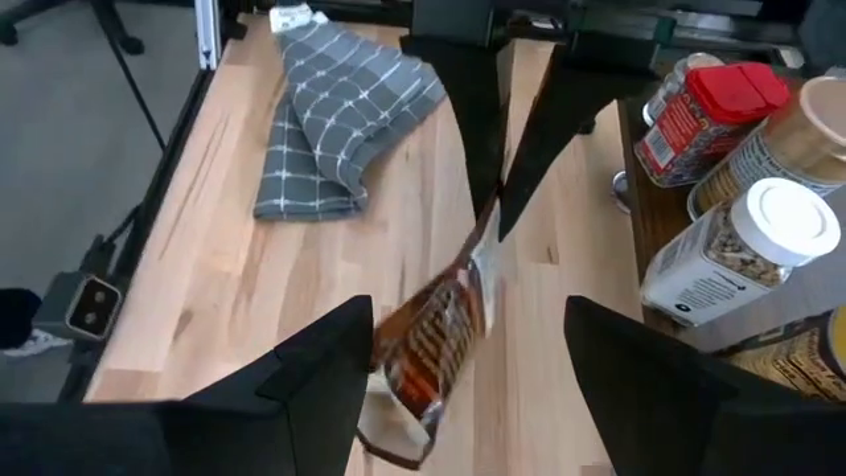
If a ripple spread out evenly in all directions from the camera, which object would it pass first, the flat brown spice packet at x=430, y=336 or the red lid at x=721, y=98? the flat brown spice packet
Which side of the red lid at x=721, y=98 is its near side to the gripper, right or left, as the camera sees it? left
Sweeping your gaze down the frame from its upper edge, which would you notice first, the red lid at x=721, y=98 or the white lid at x=780, y=218? the red lid
Suppose a depth sensor's output is colored so far things are bright and near things are dark. Which of the red lid at x=721, y=98 or the flat brown spice packet at x=430, y=336 shows up brighter? the red lid
Which side edge of the image is the red lid at x=721, y=98 not nearer to than the flat brown spice packet at x=430, y=336, right or left? left
